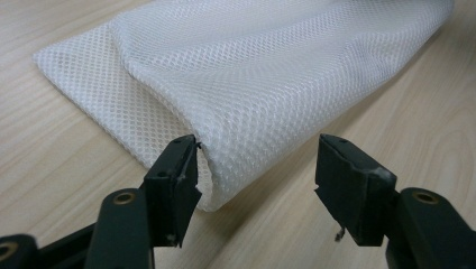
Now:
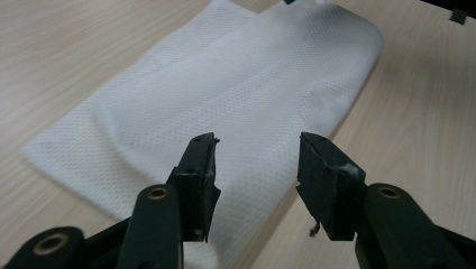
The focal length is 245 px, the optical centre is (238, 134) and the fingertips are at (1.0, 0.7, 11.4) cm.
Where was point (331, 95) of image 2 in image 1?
[379, 53]
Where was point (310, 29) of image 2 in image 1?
out of view
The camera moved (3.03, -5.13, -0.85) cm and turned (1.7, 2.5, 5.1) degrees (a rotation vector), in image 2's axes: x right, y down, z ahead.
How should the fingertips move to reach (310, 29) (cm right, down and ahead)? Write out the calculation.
In image 1: out of view, so can't triangulate
Estimated depth: about 30.6 cm
Right of the camera: about 9.1 cm
Down from the camera: about -13.3 cm
Offset = (right, down, depth) - fingertips = (9.1, -13.3, 30.6) - (1.0, 0.7, 11.4) = (8.1, -14.0, 19.2) cm
Between the fingers? no
